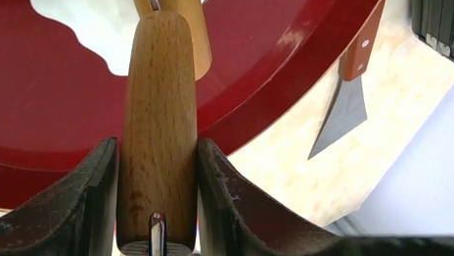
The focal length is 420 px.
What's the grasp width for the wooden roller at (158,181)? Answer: 23 mm.
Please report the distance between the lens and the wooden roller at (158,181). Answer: 121 mm.
